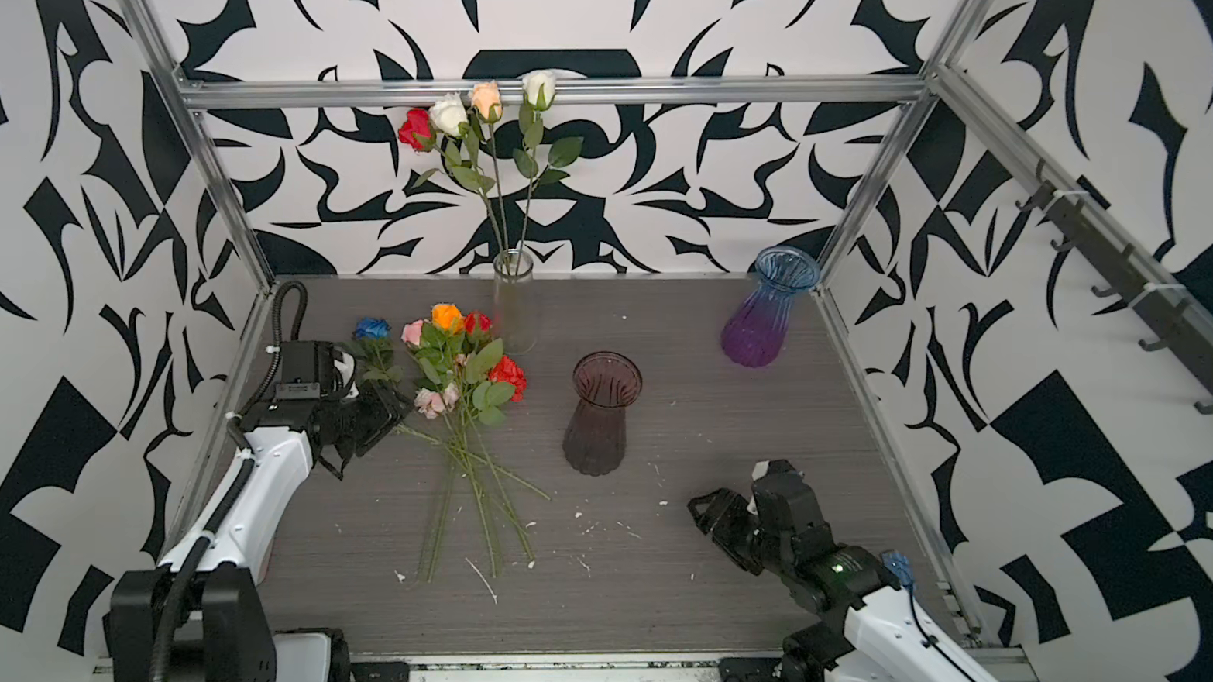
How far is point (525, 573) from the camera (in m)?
0.859
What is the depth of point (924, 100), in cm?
95.8
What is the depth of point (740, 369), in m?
1.080
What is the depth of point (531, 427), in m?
1.009
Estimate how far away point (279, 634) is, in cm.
58.9
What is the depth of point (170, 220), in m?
0.967
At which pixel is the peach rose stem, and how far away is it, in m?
(486, 98), 0.888 m
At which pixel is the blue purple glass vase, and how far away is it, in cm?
(782, 272), 101.1 cm
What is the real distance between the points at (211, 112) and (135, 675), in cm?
88.5
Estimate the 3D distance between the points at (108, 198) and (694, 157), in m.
0.948
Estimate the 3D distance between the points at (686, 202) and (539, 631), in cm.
81.8
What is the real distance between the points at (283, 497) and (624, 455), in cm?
57.1
